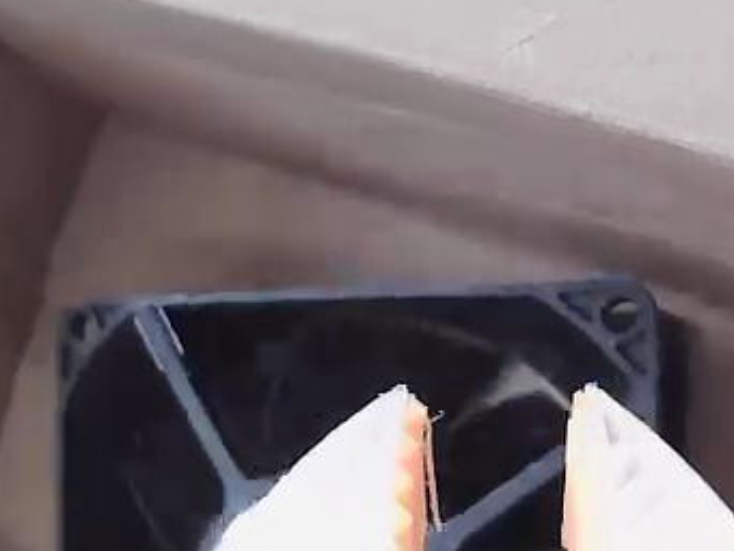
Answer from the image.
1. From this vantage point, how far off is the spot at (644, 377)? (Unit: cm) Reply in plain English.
Approximately 15 cm.
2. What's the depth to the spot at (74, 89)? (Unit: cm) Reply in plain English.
It's 21 cm away.
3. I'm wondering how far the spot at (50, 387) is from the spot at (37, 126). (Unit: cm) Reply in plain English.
I'd say 5 cm.
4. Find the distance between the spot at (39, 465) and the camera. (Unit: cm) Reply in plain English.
Somewhere near 23 cm.
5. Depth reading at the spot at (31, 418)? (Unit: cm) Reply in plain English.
23 cm, roughly.
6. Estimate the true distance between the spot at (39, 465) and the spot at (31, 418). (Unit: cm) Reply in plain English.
Looks like 1 cm.
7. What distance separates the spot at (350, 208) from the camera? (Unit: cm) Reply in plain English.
The spot at (350, 208) sits about 21 cm away.
